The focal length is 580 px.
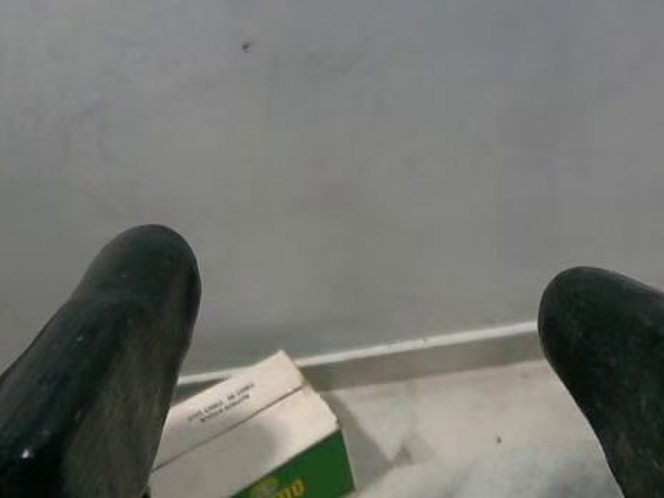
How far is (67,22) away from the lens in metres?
0.688

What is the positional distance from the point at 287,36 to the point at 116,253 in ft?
2.174

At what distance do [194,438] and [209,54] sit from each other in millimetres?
538

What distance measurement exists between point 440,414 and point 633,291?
3.151ft

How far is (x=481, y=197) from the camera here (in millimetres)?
841

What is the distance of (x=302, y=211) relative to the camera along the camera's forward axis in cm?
85.5

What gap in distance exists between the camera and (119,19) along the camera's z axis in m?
0.687

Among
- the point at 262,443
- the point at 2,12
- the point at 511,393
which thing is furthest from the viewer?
the point at 511,393

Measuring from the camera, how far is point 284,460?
2.658 ft

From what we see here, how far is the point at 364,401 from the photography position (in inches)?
41.34

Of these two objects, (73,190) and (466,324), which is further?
(466,324)

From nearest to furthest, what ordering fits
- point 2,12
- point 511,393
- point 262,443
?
point 2,12 < point 262,443 < point 511,393

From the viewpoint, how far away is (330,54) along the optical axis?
0.715 metres

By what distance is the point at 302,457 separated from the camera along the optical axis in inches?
32.37

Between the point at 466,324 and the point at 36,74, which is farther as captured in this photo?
the point at 466,324

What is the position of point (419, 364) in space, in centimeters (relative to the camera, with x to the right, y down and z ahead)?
(15.5, 20.7, 104.2)

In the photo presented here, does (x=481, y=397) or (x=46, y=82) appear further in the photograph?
(x=481, y=397)

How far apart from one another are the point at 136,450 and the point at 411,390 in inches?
39.74

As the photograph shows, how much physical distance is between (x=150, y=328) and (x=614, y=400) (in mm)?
65

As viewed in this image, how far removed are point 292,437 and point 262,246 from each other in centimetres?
28.4

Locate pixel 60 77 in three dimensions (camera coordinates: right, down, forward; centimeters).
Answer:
(-34.1, -21.5, 73.0)

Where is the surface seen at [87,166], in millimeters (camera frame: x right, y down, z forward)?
(-340, -115, 810)

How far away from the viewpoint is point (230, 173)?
81.6 centimetres
